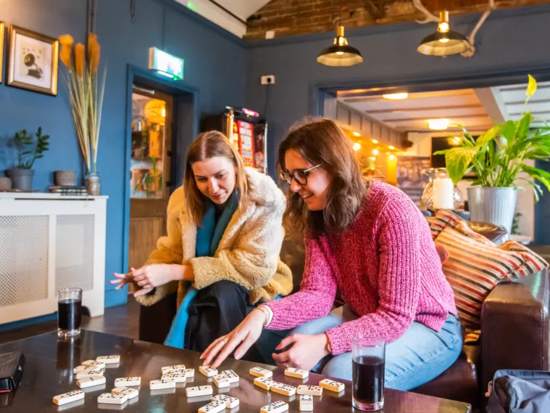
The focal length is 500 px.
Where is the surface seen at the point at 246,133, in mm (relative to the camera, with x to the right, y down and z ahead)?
(-295, -766, 5316)

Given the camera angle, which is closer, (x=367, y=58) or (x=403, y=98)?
(x=367, y=58)

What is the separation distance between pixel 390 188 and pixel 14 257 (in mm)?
2593

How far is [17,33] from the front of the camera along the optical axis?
11.2 ft

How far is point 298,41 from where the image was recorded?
5554 mm

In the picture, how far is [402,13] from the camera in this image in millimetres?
5790

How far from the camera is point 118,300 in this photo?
4.16m

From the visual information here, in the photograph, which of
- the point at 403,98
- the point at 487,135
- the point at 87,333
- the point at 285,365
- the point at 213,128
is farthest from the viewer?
the point at 403,98

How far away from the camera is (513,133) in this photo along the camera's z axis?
2947 millimetres

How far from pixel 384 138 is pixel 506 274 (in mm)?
8231

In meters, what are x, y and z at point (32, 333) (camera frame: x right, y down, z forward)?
(-1.51, 0.79, 3.16)

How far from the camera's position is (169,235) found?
7.04 ft

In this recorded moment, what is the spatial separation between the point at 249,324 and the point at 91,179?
9.46 feet

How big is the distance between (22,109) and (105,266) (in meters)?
1.34

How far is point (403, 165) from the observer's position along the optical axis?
1130 cm

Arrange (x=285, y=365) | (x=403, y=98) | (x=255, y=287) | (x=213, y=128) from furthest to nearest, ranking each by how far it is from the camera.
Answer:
(x=403, y=98)
(x=213, y=128)
(x=255, y=287)
(x=285, y=365)

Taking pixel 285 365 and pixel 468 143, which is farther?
pixel 468 143

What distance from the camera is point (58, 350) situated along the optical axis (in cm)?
126

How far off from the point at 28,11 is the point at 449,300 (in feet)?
11.1

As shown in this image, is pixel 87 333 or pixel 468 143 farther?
pixel 468 143

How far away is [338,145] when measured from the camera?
4.34 ft

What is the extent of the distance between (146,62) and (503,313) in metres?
3.87

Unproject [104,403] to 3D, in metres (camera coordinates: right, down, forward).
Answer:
(-0.31, 0.35, 0.90)
